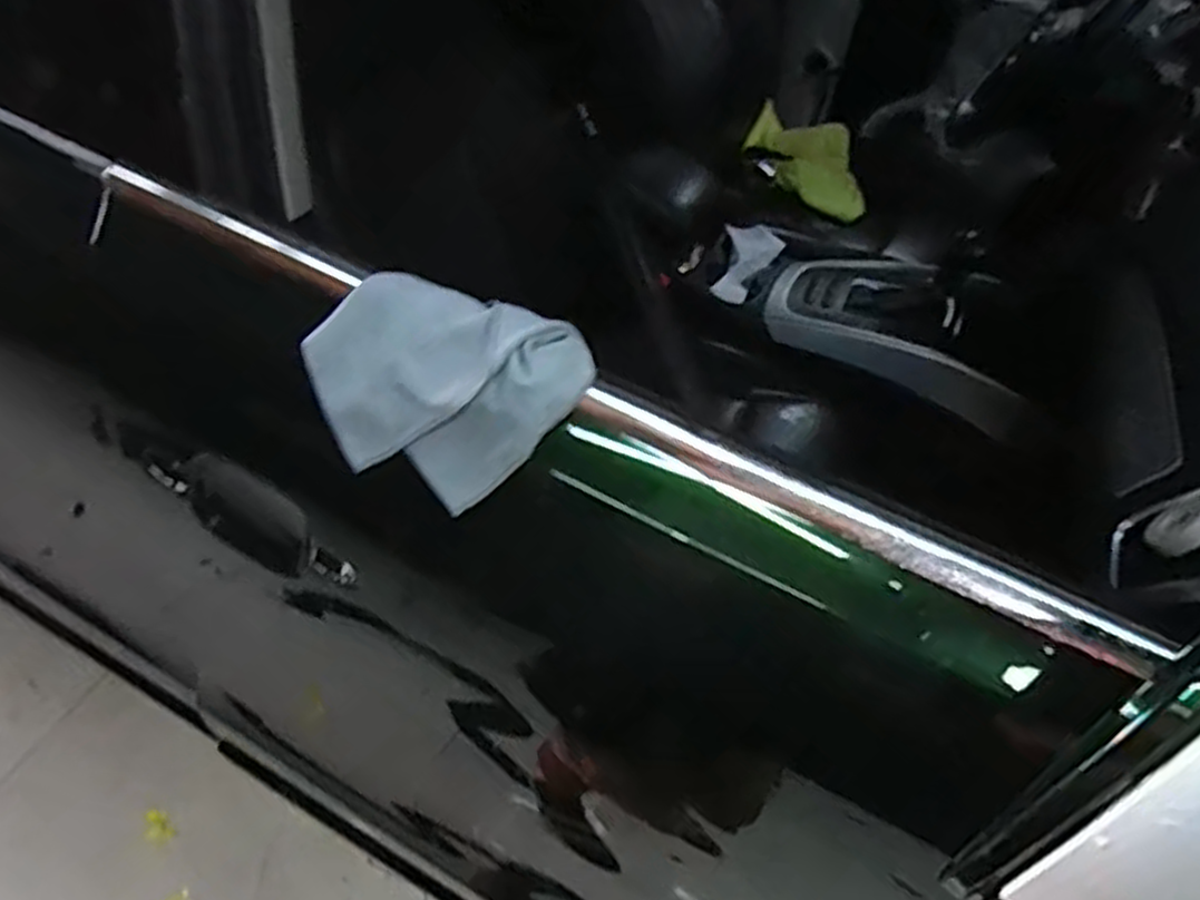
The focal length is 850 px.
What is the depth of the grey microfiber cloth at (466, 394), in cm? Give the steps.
Edge pixels: (312, 329), (546, 437)
True size ≈ 17.2 cm
Size in pixels = √((546 - 312)² + (437 - 329)²) = 258 px
Depth = focal length × true size / size in pixels = 850 × 17.2 / 258 = 56.7 cm
